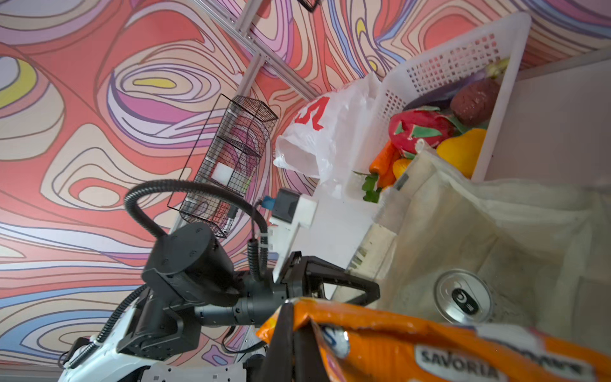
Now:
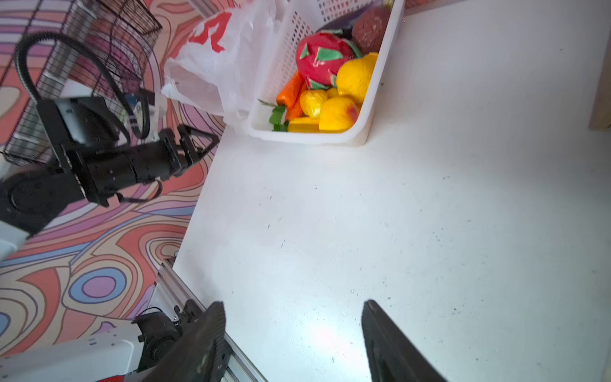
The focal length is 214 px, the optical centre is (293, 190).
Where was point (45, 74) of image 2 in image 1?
[206, 158]
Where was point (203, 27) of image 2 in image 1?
[306, 110]
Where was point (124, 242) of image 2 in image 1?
hidden
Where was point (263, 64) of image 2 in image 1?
[357, 137]
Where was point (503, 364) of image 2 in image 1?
out of view
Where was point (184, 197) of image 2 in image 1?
hidden
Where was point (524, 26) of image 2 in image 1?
out of view
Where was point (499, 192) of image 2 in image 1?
out of view
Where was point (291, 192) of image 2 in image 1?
hidden
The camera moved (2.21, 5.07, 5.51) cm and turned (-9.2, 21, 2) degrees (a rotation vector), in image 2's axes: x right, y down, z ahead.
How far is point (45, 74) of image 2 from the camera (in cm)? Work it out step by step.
Match in image 1: (206, 158)
Lens distortion: small, but non-square pixels can throw off triangulation
Depth by eye ≈ 43.2 cm
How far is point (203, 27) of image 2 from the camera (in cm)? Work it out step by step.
Match in image 1: (306, 110)
Lens distortion: small, but non-square pixels can throw off triangulation
Depth by eye ≈ 53.4 cm
